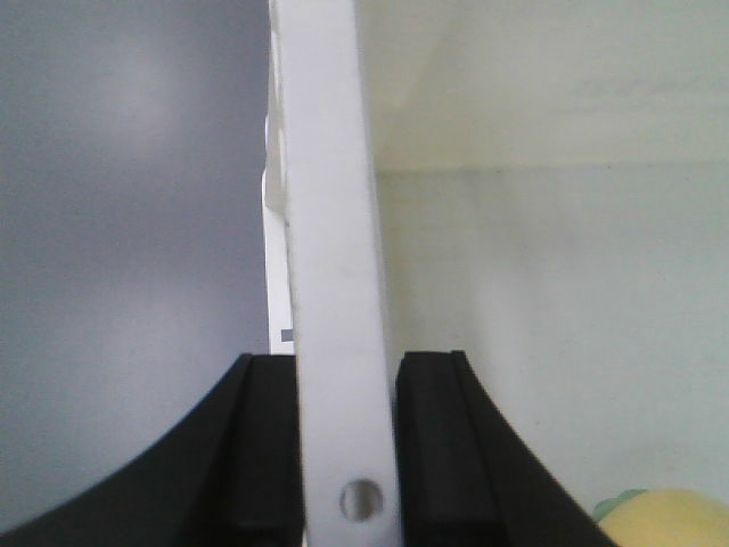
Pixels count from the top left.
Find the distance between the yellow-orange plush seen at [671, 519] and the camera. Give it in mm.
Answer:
246 mm
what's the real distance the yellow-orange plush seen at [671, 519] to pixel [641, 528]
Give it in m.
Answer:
0.013 m
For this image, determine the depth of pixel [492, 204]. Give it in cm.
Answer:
35.8 cm
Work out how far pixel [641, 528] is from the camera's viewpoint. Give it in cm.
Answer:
25.0 cm
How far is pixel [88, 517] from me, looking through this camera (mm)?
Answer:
64 mm
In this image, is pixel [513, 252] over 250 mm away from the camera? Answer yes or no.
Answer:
Yes
